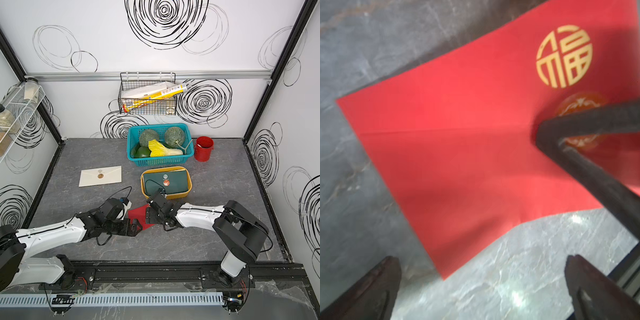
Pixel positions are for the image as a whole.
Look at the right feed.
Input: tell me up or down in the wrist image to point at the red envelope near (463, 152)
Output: Up.
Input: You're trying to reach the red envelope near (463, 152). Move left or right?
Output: Left.
